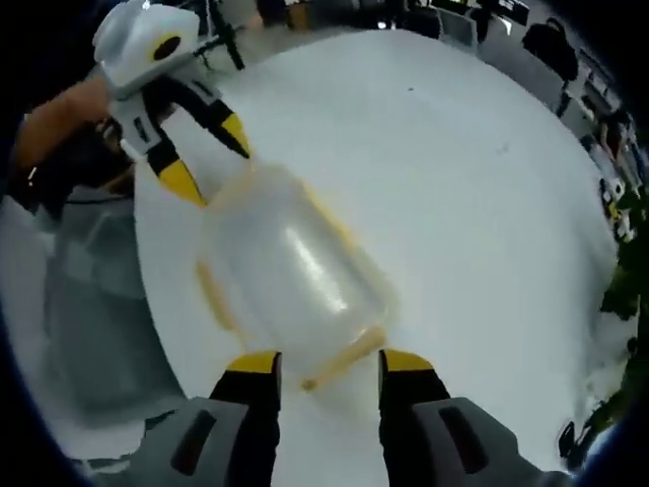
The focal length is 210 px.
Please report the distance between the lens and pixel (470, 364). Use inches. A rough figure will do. 7 inches
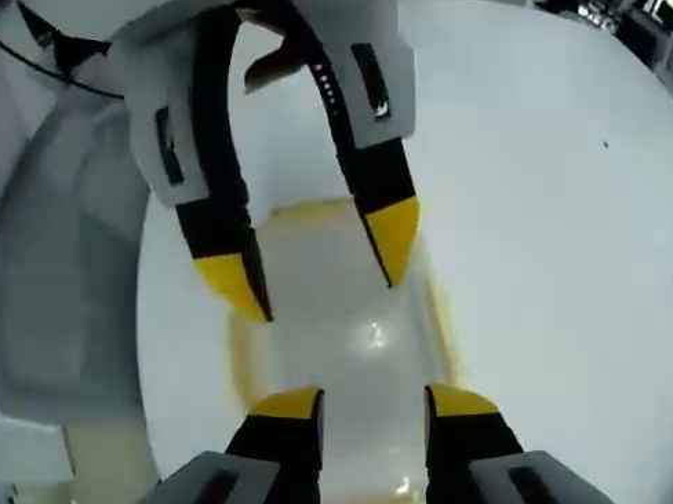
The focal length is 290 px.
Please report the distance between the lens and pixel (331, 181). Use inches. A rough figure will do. 11 inches
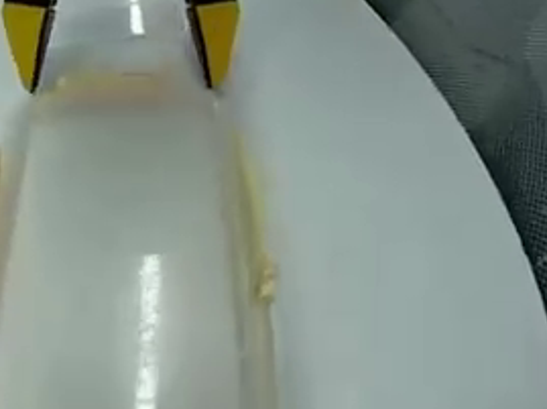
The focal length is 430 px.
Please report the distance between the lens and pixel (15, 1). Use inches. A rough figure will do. 6 inches
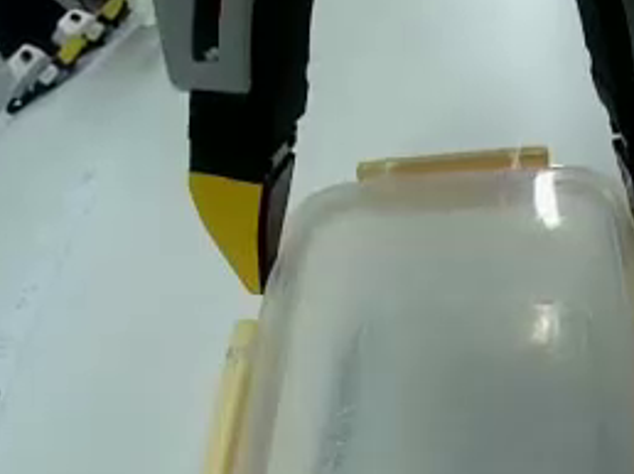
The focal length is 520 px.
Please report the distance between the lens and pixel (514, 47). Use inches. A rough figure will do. 13 inches
